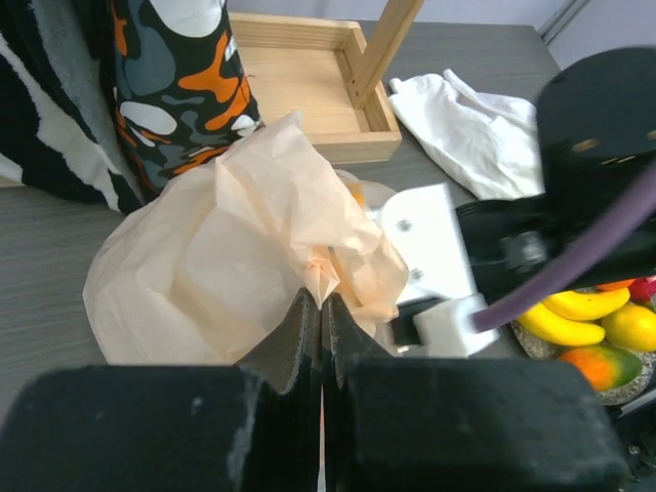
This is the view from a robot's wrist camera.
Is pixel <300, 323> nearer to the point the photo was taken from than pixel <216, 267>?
Yes
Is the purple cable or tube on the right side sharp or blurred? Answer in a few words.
Blurred, out of focus
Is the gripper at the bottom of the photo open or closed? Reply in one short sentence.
The gripper's fingertips are closed or very nearly closed.
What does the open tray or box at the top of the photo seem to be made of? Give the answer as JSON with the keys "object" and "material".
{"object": "open tray or box", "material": "wood"}
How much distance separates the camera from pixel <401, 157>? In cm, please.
Looking through the camera, pixel <401, 157> is about 62.6 centimetres away.
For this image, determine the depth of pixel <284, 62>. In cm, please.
Pixel <284, 62> lies at roughly 62.7 centimetres from the camera.
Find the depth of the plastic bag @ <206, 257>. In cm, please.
The plastic bag @ <206, 257> lies at roughly 17.5 centimetres from the camera.
